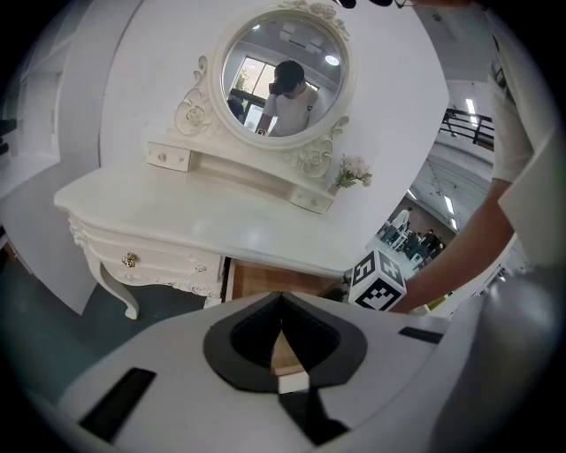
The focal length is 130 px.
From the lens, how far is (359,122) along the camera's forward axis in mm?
450

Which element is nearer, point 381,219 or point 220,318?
point 220,318

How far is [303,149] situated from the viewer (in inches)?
19.53

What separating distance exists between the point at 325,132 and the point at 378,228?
843 millimetres

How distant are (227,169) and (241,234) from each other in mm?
370

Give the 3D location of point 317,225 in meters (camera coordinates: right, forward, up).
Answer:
(0.123, 0.457, 0.009)

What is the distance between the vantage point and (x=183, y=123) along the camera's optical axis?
35.0 centimetres

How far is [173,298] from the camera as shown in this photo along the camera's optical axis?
10.80 inches

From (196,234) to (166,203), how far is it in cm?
12.3

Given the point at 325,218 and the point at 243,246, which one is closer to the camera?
the point at 243,246

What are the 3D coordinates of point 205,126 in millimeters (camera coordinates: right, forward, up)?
(-281, 385, 373)

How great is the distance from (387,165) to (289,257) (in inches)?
31.04

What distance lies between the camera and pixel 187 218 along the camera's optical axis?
9.35 inches

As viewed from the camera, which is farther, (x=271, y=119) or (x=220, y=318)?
(x=271, y=119)

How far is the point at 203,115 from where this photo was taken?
356 mm

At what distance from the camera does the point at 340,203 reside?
0.694 meters

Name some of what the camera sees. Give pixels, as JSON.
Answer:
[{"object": "round mirror", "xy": [284, 71]}]

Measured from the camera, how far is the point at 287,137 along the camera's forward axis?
464 millimetres
